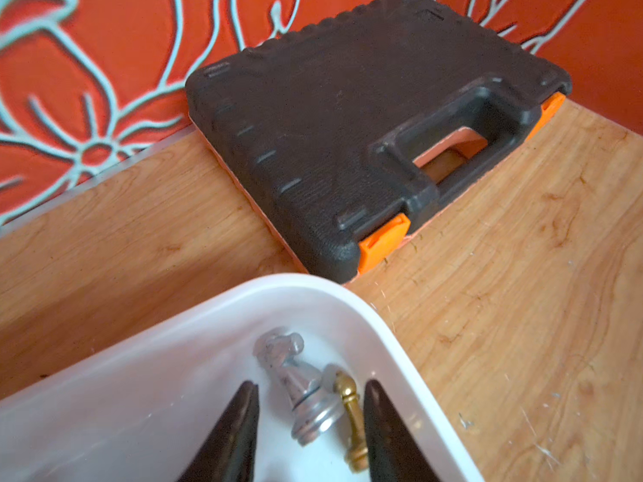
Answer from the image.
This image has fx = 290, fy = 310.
- the storage box located at column 361, row 307 distance from lens: 12.6 cm
- farther target (point column 593, row 400, point column 607, row 225): point column 607, row 225
- 3D dist point column 296, row 366 to the storage box located at column 361, row 307: 5.2 cm
- point column 540, row 314 depth: 20.2 cm
- point column 296, row 366 or point column 164, row 363 farther away: point column 296, row 366
- point column 88, row 439 compared to point column 142, row 106, nearer: point column 88, row 439
